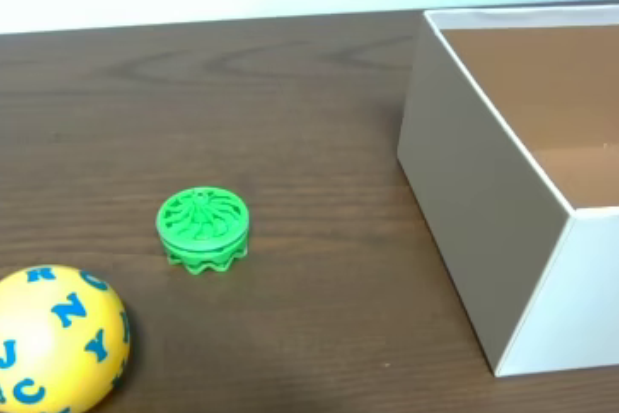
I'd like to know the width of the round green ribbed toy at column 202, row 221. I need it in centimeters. 4.9 cm
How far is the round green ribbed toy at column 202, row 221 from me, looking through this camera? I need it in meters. 0.309 m
